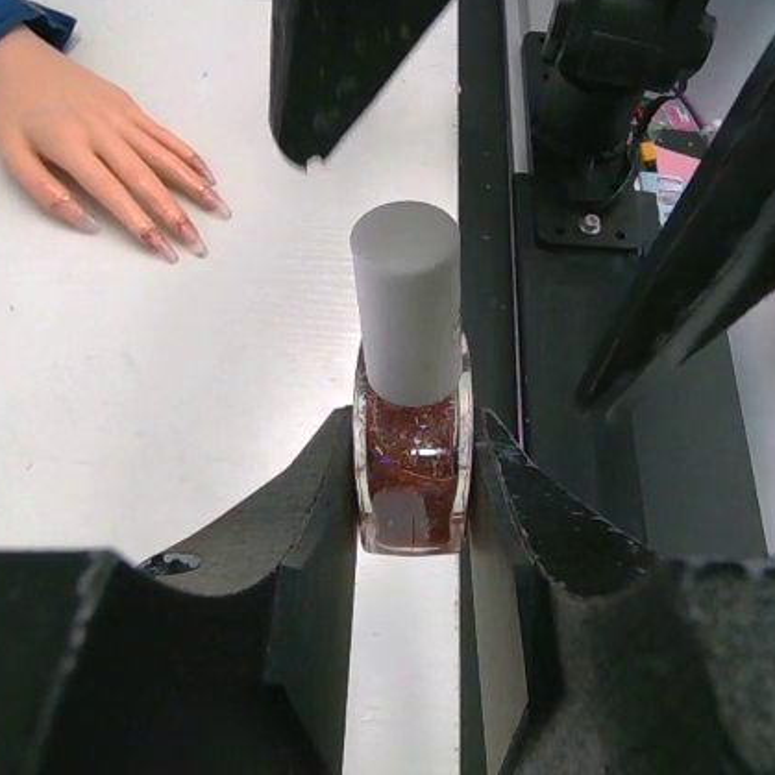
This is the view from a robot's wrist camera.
Question: A robot ignoring depth compares the image sizes of the small round whitish cap at (405, 246) and the black strip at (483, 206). Would it overestimate or underestimate the true size of the small round whitish cap at (405, 246) relative to the black strip?
Answer: overestimate

Question: Suppose the black strip and the small polish bottle at (413, 391) were aligned directly in front of the lens, one behind the other. Which would be hidden, the black strip or the small polish bottle at (413, 391)?
Answer: the black strip

Question: A scanner reads this picture one horizontal line at a time, beginning with the bottom line. Which of the small polish bottle at (413, 391) or the black strip does it reach first?
Answer: the small polish bottle

